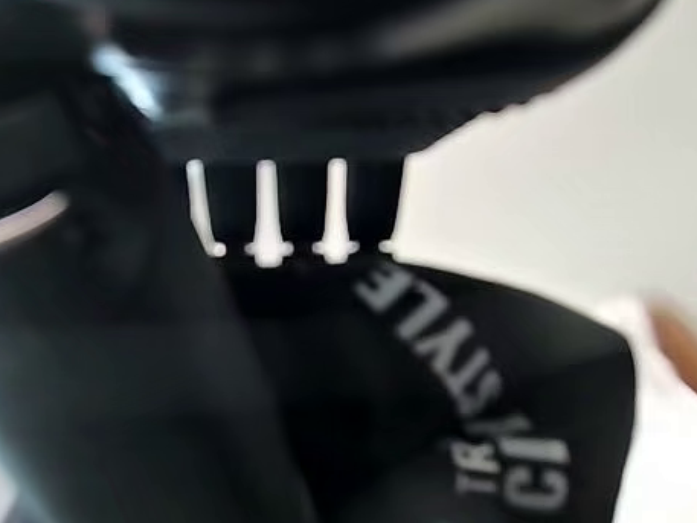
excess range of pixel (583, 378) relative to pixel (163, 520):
2.4 cm
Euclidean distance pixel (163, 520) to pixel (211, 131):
5.4 cm
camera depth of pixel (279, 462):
6.7 cm
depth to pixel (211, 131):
6.5 cm
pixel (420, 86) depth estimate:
6.2 cm
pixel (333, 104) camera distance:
6.2 cm
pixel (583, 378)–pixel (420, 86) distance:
5.8 cm
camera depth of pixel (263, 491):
6.5 cm
